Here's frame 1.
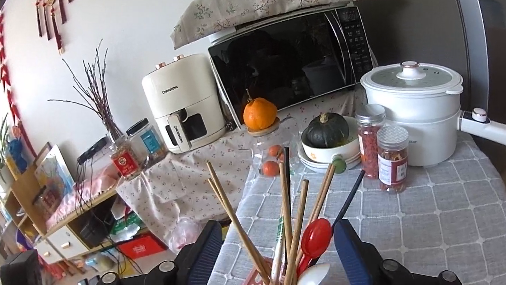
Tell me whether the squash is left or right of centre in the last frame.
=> right
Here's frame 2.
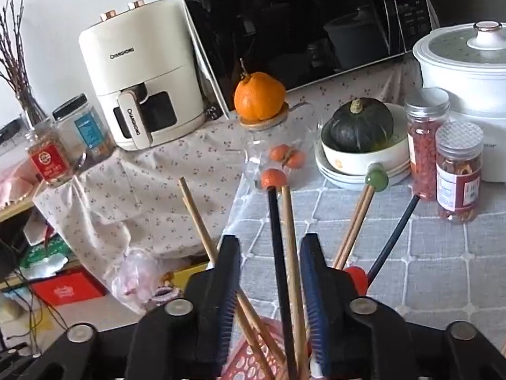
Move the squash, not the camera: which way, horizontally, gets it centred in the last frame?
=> left
